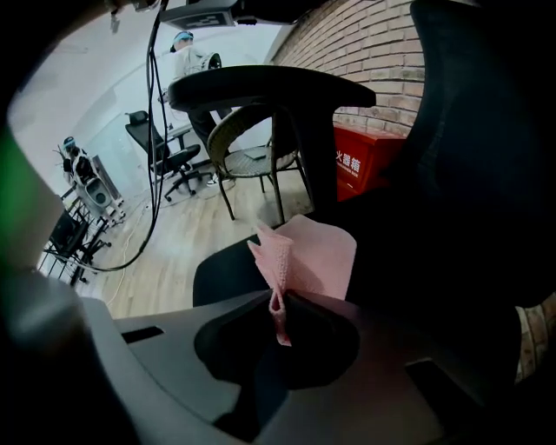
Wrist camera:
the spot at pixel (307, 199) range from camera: 104.2 centimetres.
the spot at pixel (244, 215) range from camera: 100.0 centimetres.
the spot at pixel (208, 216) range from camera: 106.2 centimetres.
